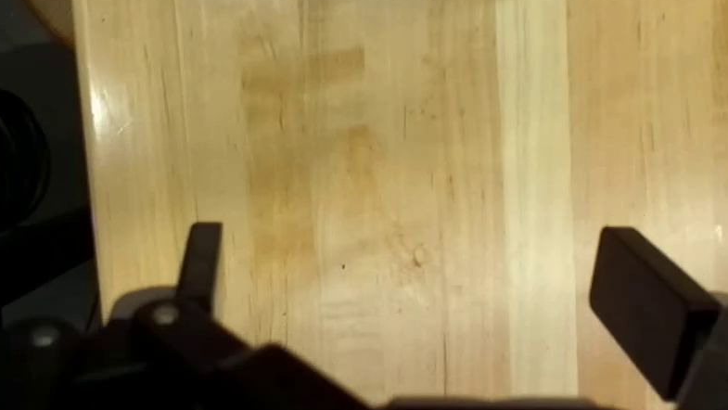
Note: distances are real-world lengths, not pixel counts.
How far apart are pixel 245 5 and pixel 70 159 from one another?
3.610 feet

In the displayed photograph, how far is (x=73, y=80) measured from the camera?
4.085 ft

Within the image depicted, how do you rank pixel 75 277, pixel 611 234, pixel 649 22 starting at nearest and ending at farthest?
pixel 611 234 → pixel 649 22 → pixel 75 277

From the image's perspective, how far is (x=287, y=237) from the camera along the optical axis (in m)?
0.293

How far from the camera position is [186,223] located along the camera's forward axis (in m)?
0.294

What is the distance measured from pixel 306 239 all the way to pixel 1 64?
1210 millimetres

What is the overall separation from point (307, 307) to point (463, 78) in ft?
0.384

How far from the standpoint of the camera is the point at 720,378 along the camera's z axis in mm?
100

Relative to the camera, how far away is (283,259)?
29.4 centimetres

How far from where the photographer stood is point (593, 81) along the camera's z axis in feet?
0.920

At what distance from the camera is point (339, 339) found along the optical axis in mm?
298

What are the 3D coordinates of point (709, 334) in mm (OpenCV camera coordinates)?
(59, 22, 126)

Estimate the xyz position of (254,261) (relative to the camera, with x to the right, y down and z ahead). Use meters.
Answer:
(-0.048, 0.025, 0.295)

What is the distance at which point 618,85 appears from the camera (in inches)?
11.04

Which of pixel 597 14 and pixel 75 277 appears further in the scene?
pixel 75 277

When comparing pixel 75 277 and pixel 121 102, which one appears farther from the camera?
pixel 75 277

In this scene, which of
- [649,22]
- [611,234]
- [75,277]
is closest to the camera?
[611,234]

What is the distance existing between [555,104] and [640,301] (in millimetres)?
147

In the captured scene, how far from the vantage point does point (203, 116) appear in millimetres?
287

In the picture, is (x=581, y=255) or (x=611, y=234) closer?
(x=611, y=234)

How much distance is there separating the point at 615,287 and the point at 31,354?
4.82 inches

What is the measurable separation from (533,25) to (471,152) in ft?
0.183

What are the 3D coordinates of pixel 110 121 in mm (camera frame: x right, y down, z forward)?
(-111, -37, 289)
